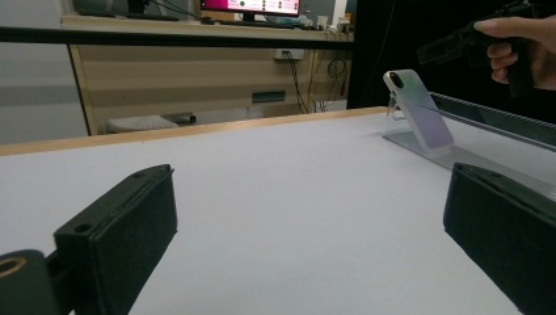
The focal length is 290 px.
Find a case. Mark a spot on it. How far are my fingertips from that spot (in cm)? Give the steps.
Where the fingertips would meet: pixel (302, 176), depth ≈ 11.4 cm
Case: pixel (420, 112), depth ≈ 43.7 cm
Ahead = object depth - fingertip depth = 43.7 - 11.4 = 32.3 cm
Right of the fingertips ≈ 20.9 cm
Down from the fingertips ≈ -7.7 cm
Straight-line distance = sqrt(ahead^2 + right^2 + down^2) = sqrt(32.3^2 + 20.9^2 + (-7.7)^2) = 39.2 cm
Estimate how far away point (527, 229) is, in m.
0.067
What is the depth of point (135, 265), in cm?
7.1
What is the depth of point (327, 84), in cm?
174.7
